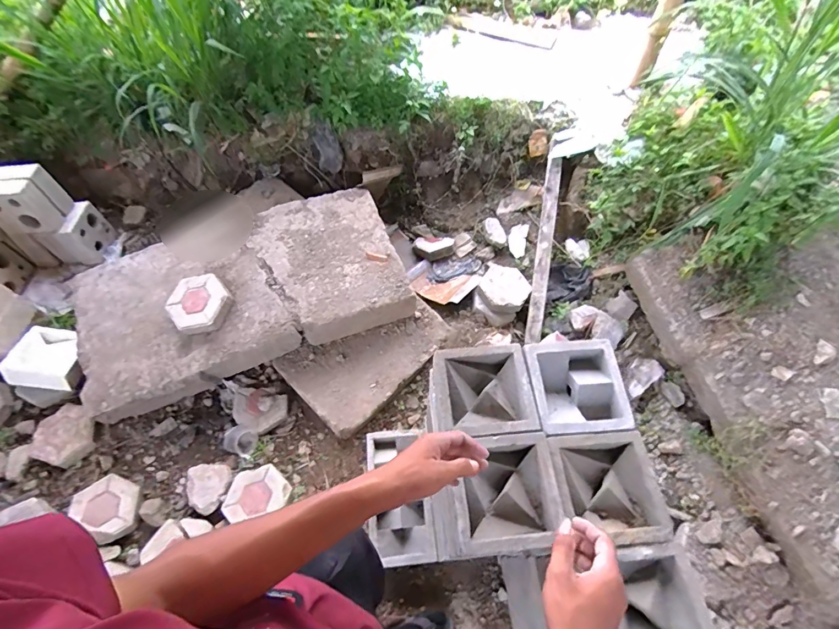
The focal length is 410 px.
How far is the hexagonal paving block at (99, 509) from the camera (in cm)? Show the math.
Edges: (138, 485), (90, 534)
Physical span ≈ 22.3 cm
Apparent span = √((138 - 90)² + (534 - 485)²) = 69 px
Distance from the camera = focal length · physical span / apparent span = 410 · 22.3 / 69 = 132.5 cm
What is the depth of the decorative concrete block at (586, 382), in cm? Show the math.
Edges: (525, 345), (634, 428)
Physical span ≈ 30.4 cm
Apparent span = √((634 - 525)² + (428 - 345)²) = 137 px
Distance from the camera = focal length · physical span / apparent span = 410 · 30.4 / 137 = 91.0 cm
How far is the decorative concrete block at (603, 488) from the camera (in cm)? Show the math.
Edges: (548, 438), (671, 538)
Physical span ≈ 31.8 cm
Apparent span = √((671 - 548)² + (538 - 438)²) = 159 px
Distance from the camera = focal length · physical span / apparent span = 410 · 31.8 / 159 = 82.0 cm
